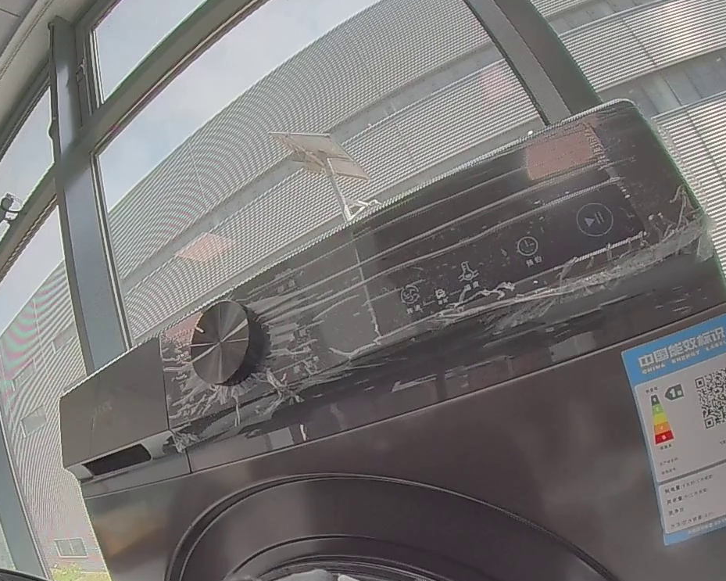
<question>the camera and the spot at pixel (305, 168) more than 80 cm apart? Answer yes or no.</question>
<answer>Yes.</answer>
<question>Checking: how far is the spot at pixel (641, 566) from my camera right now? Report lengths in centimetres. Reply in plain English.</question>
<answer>The camera is separated from the spot at pixel (641, 566) by 17 cm.</answer>
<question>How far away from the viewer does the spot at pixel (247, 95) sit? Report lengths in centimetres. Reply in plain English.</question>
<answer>Measured from the camera, the spot at pixel (247, 95) is 121 cm away.</answer>
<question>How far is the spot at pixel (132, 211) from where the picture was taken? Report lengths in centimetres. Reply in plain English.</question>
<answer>Relative to the camera, the spot at pixel (132, 211) sits at a depth of 138 cm.</answer>
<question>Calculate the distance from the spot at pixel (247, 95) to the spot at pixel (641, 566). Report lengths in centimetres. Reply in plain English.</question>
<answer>The spot at pixel (247, 95) and the spot at pixel (641, 566) are 139 cm apart.</answer>
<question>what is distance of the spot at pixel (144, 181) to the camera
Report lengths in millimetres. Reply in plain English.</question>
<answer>The distance from the camera to the spot at pixel (144, 181) is 1362 mm.</answer>
